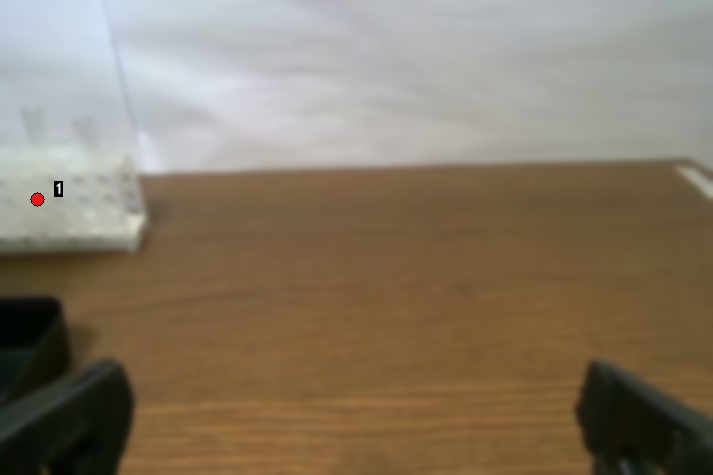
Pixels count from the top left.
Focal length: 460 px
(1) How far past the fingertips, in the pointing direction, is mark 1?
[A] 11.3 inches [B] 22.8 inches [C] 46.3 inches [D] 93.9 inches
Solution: [A]
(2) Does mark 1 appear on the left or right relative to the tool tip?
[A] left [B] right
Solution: [A]
